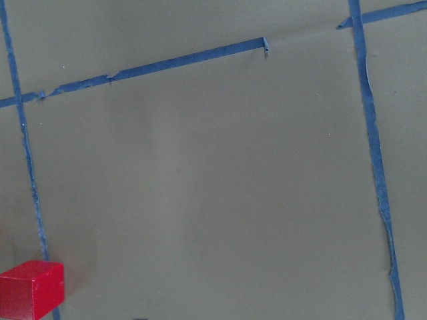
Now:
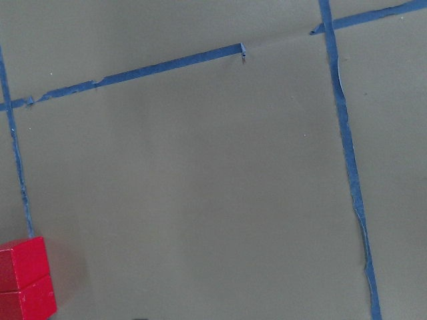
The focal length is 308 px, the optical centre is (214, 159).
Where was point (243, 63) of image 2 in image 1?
[266, 57]
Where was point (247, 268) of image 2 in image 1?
[265, 271]
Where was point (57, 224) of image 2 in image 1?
[68, 222]
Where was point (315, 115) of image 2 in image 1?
[340, 114]
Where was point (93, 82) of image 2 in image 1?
[107, 76]
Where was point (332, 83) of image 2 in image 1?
[359, 80]
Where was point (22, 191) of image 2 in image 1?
[32, 188]
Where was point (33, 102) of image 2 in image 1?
[45, 96]
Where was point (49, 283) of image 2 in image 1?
[59, 283]
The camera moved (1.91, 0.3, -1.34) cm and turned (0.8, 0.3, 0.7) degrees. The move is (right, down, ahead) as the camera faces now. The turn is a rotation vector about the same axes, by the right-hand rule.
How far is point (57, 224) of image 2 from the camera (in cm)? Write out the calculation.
Same point in image 1: (68, 222)
Lens distortion: small
Without the rotation = (68, 222) rotated by (-0.8, -0.3, -0.7) degrees = (66, 228)
Disparity in x = 66 - 57 = 9 px, too small to triangulate
Estimated depth ≈ 39.2 cm
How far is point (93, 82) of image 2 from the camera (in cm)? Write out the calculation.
Same point in image 1: (107, 76)
Lens distortion: small
Without the rotation = (107, 76) rotated by (-0.8, -0.3, -0.7) degrees = (105, 82)
Disparity in x = 105 - 93 = 12 px
Pixels from centre = 105 - 214 = -109 px
Depth = (focal length × move right - pixels from centre × move ahead) / disparity = (308 × 1.91 - (-109) × (-1.34)) / 12 = (588.28 - 146.06) / 12 = 442.22 / 12 = 36.9 cm
